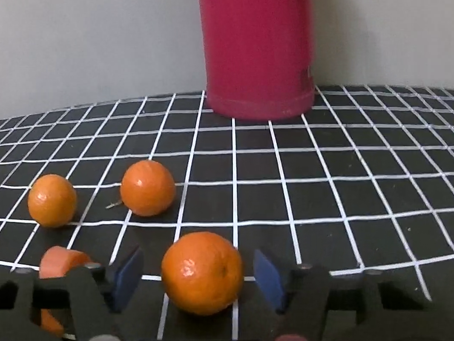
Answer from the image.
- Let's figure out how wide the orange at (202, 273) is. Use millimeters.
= 39
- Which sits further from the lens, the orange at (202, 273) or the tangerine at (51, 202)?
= tangerine
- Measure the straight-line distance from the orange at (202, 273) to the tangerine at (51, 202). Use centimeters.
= 12.7
